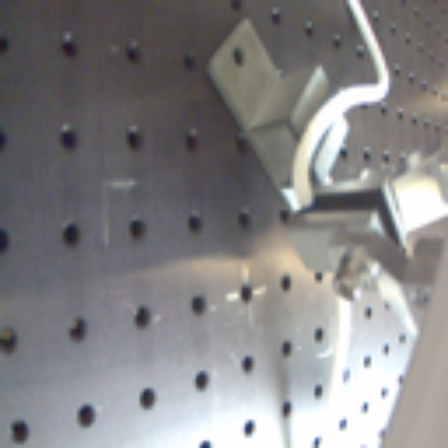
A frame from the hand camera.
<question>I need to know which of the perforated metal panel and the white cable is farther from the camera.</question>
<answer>the white cable</answer>
